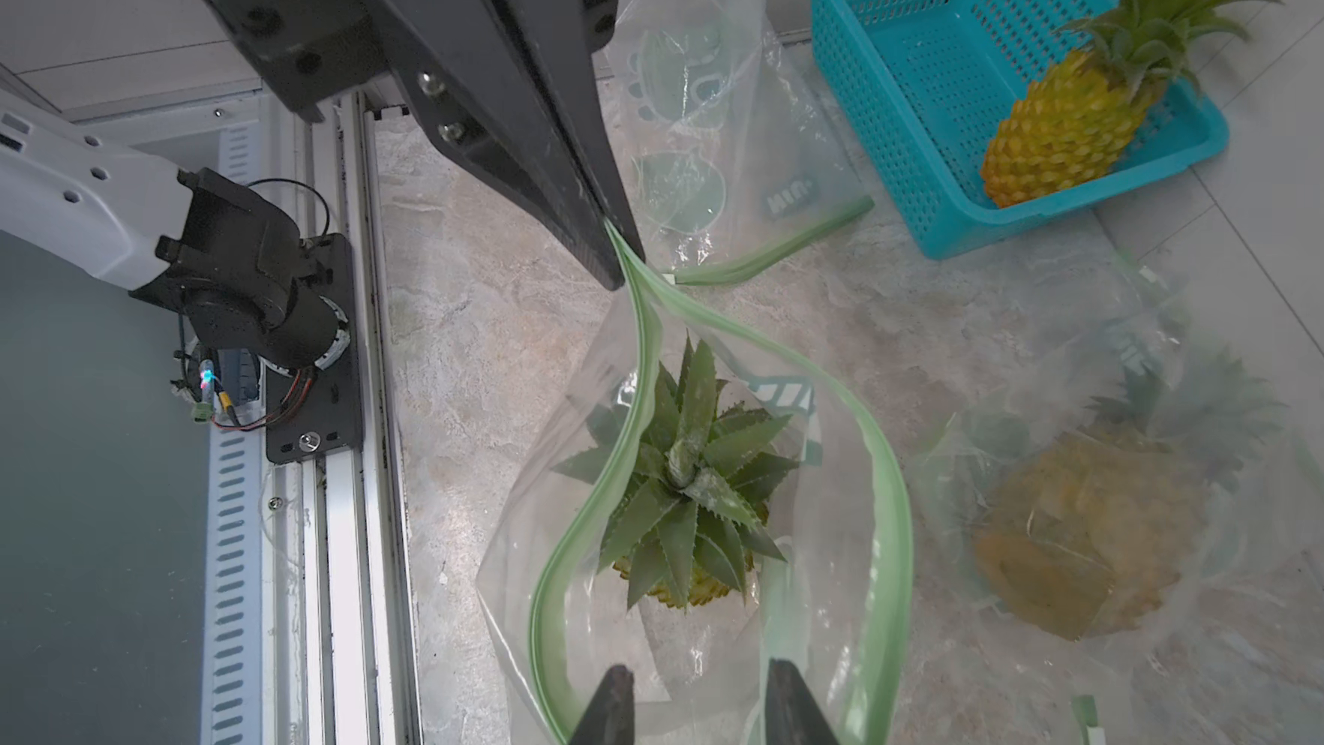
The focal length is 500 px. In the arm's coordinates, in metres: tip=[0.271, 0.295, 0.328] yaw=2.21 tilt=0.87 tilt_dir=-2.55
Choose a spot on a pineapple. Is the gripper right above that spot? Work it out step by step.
Pineapple: pixel (686, 482)
Spot straight below the gripper: (675, 643)
Error right in the picture ≈ -0.001 m
Error up in the picture ≈ 0.058 m
Picture right, in the arm's axes = (cos(yaw), sin(yaw)) = (cos(2.21), sin(2.21)) = (-0.597, 0.803)
Picture up, in the arm's axes = (-sin(yaw), cos(yaw)) = (-0.803, -0.597)
Move = error right × picture right + error up × picture up = -0.001 × (-0.597, 0.803) + 0.058 × (-0.803, -0.597) = (-0.046, -0.035) m
Target = tip + move = (0.271, 0.295) + (-0.046, -0.035) = (0.225, 0.260) m
Distance to move = √((-0.046)² + (-0.035)²) = 0.058 m
Lined up (within 0.02 m)? 0.058 ≥ 0.02, so no
